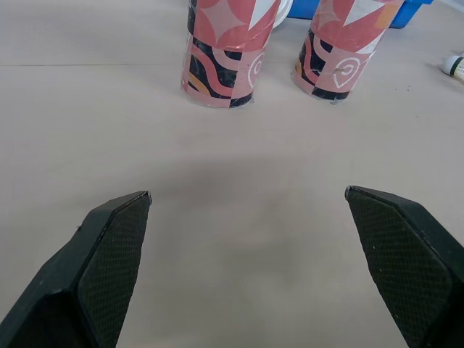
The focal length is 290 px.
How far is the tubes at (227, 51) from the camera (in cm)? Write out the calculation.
True span ≈ 6.0 cm
Endpoints: (186, 47), (263, 55)
Span in the image = √((263 − 186)² + (55 − 47)²) = 77 px
Distance from the camera = focal length × true span ÷ span in the image = 290 × 6.0 ÷ 77 = 22.6 cm
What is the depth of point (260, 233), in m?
0.159
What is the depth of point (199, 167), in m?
0.189
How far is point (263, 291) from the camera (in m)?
0.136
